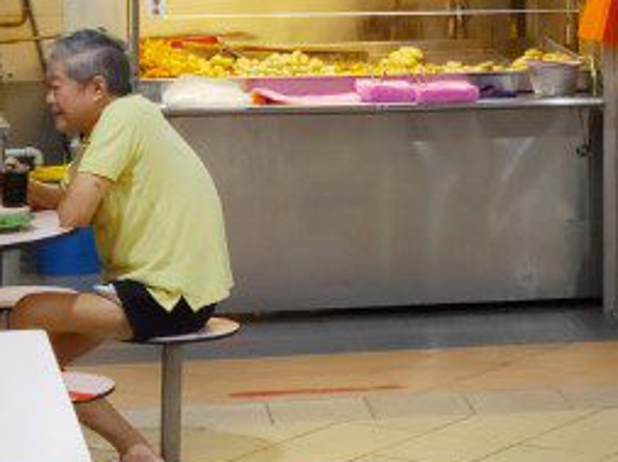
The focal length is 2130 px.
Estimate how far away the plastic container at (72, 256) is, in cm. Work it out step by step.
Opposite edges: (34, 259), (100, 259)
Physical size ≈ 32.1 cm
Size in the image = 100 - 34 = 66 px
Distance = focal length × physical size / size in the image = 2130 × 32.1 / 66 = 1036.0 cm
